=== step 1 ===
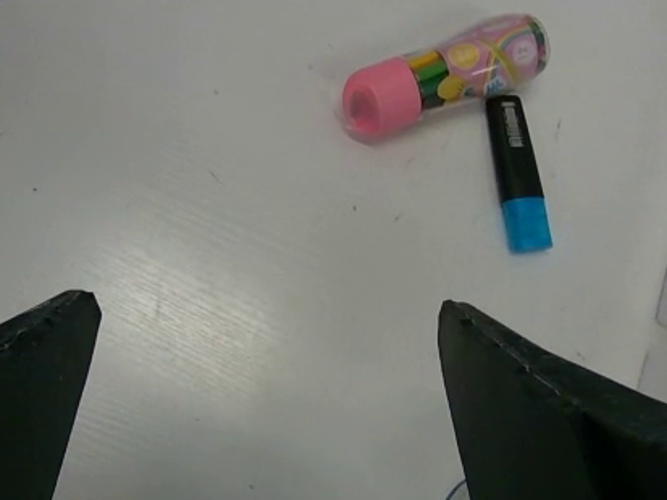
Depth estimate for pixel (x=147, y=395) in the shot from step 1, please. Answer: 35 cm
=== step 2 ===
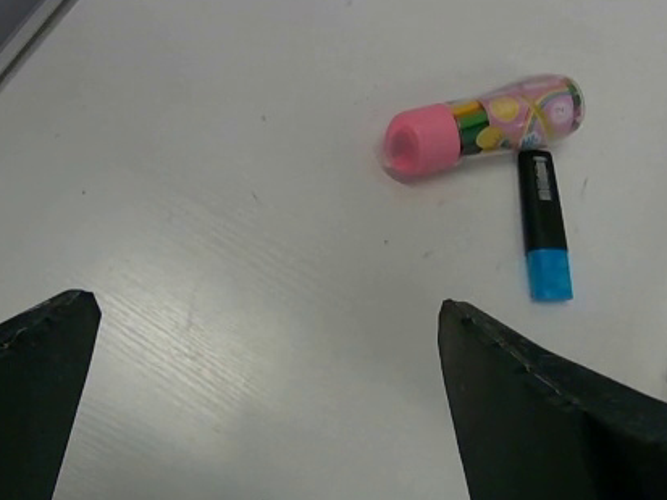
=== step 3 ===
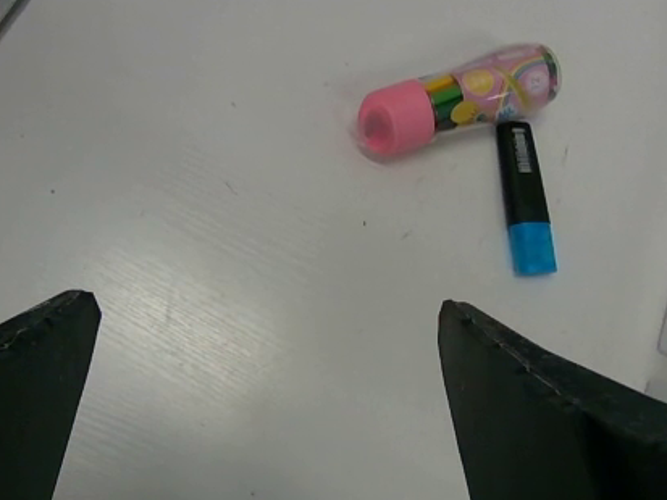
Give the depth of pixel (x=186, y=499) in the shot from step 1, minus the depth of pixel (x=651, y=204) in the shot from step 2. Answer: -12 cm
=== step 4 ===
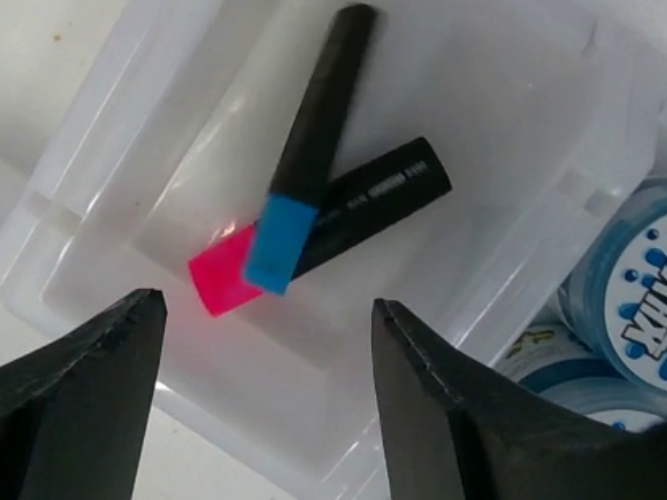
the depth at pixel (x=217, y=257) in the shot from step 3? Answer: 38 cm
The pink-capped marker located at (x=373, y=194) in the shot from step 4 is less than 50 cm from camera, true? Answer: Yes
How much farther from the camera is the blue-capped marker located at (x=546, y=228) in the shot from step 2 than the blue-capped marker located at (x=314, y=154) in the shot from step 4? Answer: 20 cm
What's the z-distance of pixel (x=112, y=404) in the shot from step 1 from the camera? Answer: 35 cm
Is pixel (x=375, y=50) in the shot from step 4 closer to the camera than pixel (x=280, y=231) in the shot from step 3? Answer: Yes
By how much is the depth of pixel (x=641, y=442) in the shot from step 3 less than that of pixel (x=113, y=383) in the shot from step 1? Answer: 28 cm
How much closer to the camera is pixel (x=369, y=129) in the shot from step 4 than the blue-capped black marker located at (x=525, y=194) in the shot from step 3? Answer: 17 cm
